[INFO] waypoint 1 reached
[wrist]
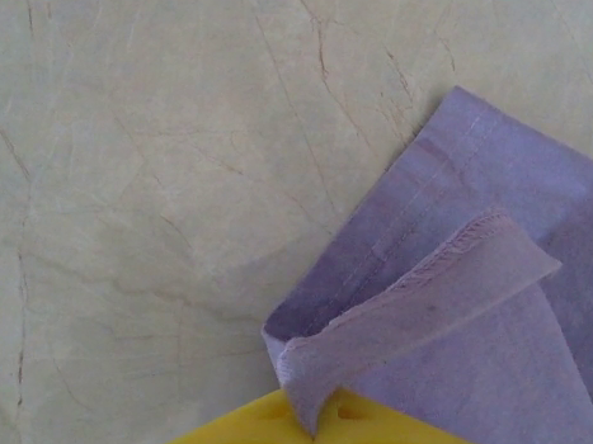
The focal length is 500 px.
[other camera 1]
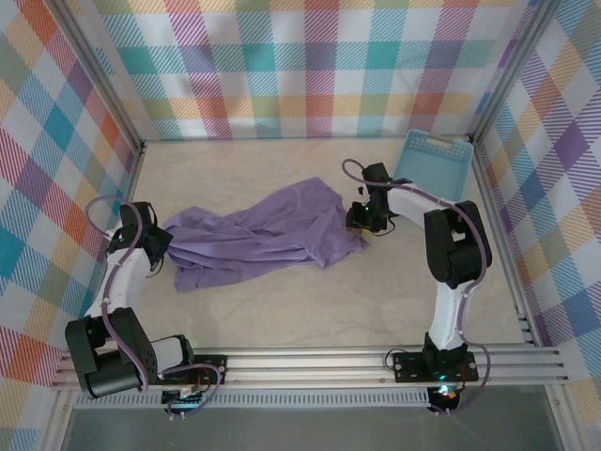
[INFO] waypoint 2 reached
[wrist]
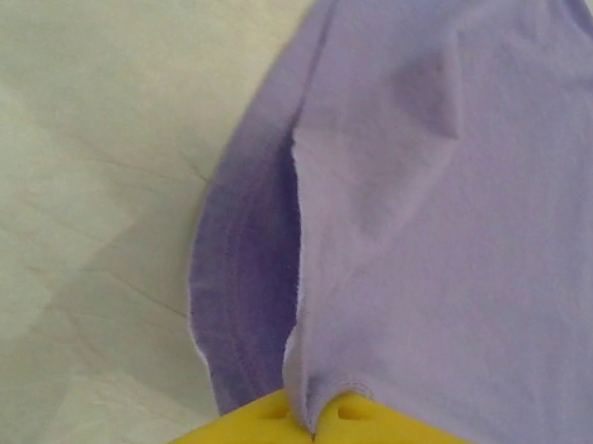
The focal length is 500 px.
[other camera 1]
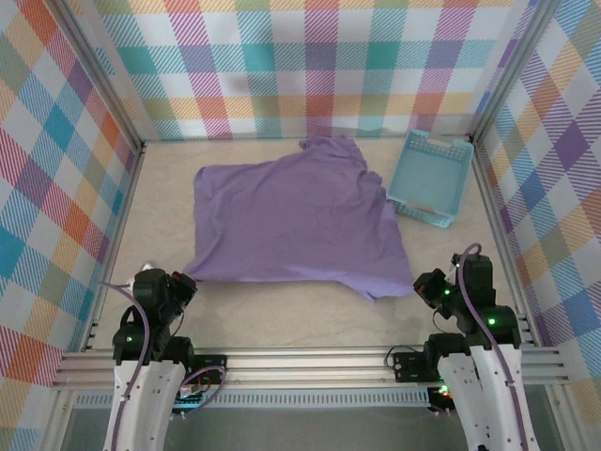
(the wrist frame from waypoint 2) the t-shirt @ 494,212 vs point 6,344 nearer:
Point 6,344
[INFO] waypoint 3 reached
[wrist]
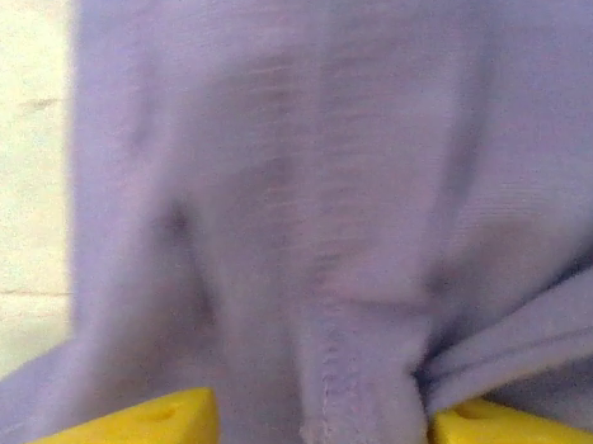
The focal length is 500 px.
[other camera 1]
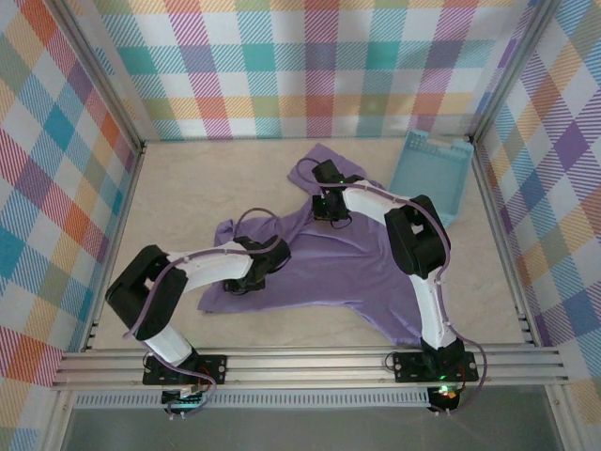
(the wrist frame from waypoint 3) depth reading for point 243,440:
102 millimetres
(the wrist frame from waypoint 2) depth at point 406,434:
71 millimetres
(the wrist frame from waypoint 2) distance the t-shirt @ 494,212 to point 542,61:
147 millimetres
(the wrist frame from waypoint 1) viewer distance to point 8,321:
157 millimetres
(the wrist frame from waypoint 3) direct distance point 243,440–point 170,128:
64 millimetres
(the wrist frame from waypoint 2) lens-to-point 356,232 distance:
240 millimetres
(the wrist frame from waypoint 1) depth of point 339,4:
194 millimetres
